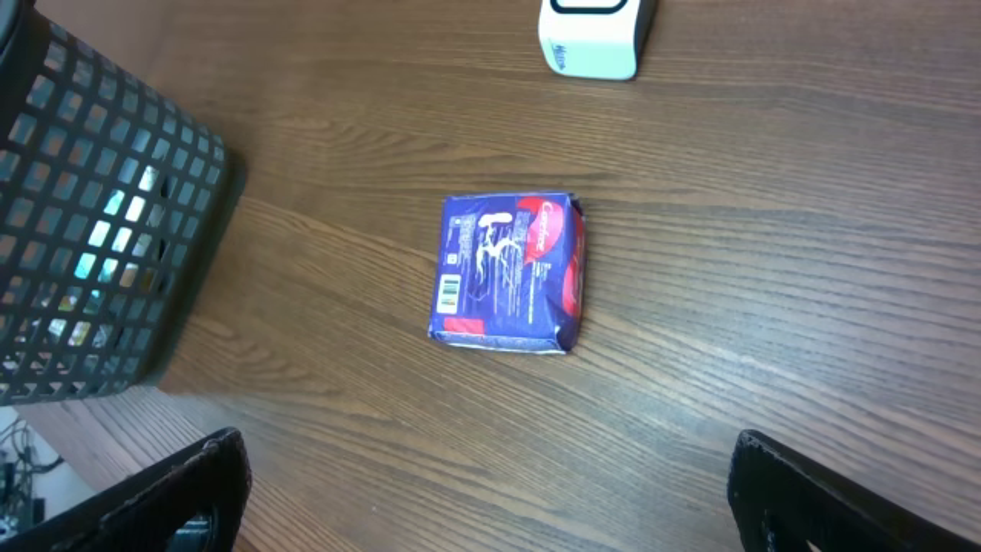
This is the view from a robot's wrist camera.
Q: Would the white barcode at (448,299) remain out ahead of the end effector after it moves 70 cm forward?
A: No
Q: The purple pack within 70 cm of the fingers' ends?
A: Yes
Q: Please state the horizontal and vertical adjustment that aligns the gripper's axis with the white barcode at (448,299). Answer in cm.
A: Left by 3.4 cm, down by 12.5 cm
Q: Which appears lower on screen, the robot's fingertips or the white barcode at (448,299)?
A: The robot's fingertips
